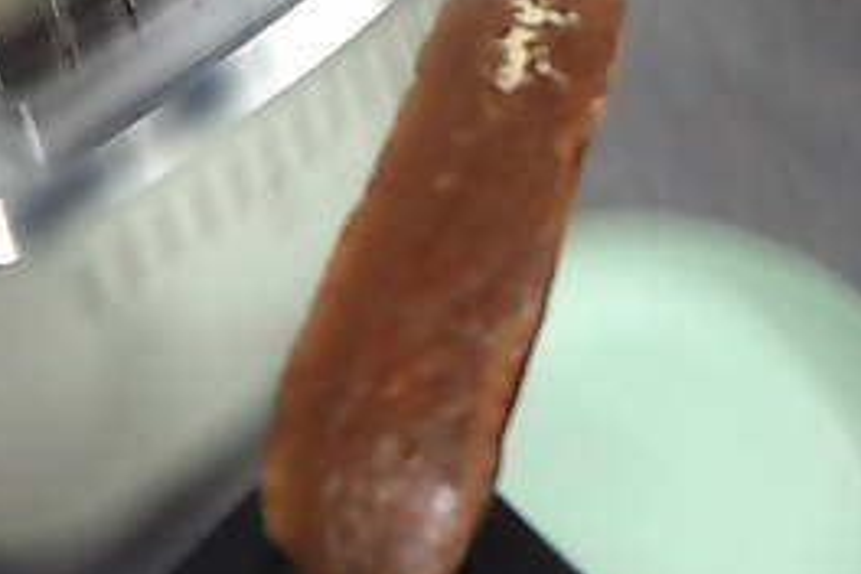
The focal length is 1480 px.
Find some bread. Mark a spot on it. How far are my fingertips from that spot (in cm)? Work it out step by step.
Where the fingertips would meet: at (368, 500), depth ≈ 13.3 cm
Bread: at (428, 334), depth ≈ 10.6 cm
Ahead = object depth − fingertip depth = 10.6 − 13.3 = -2.7 cm
Right of the fingertips ≈ 0.4 cm
Down from the fingertips ≈ -1.7 cm
Total distance = √(ahead² + right² + down²) = √((-2.7)² + 0.4² + (-1.7)²) = 3.2 cm
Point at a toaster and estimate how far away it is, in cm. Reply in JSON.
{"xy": [57, 236], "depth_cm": 36.4}
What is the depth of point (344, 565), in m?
0.102
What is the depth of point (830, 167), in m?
0.619
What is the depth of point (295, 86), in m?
0.409
